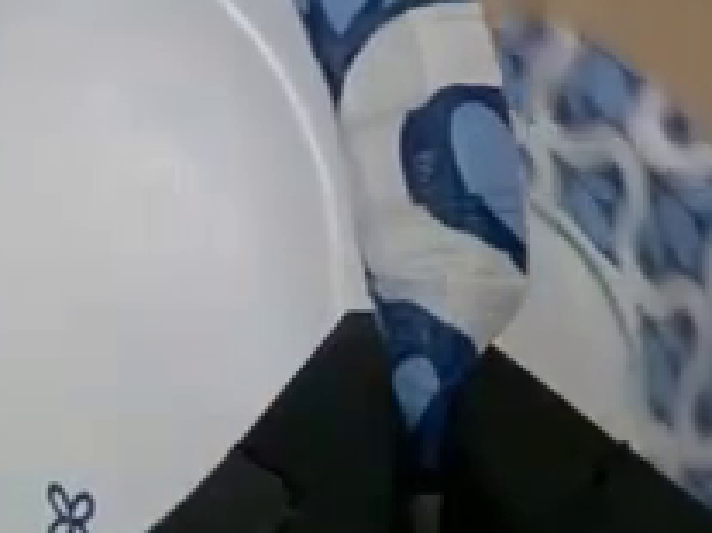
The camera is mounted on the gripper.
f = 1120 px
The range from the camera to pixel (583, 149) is 0.23 meters.
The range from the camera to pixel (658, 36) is 0.31 meters.
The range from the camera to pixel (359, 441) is 0.08 meters.
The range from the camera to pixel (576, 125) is 0.24 meters.
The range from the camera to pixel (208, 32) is 0.16 meters.
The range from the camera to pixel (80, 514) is 0.17 meters.
